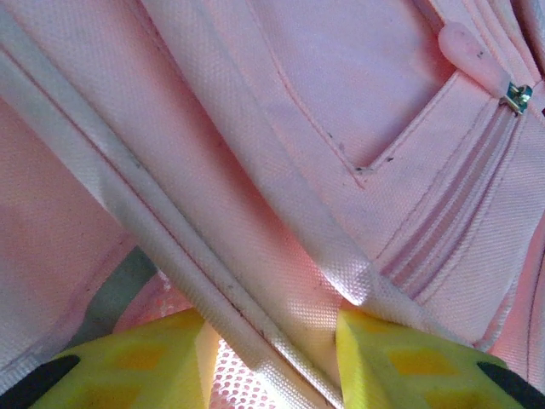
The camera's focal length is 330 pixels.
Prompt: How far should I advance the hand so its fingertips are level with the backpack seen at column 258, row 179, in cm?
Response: 0.8 centimeters

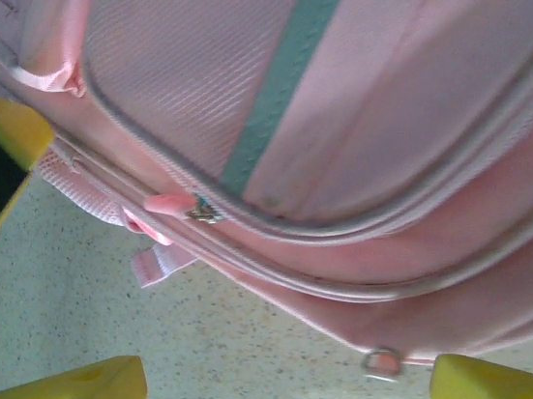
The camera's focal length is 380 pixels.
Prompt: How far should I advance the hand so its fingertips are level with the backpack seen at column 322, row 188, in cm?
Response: 4.1 centimeters

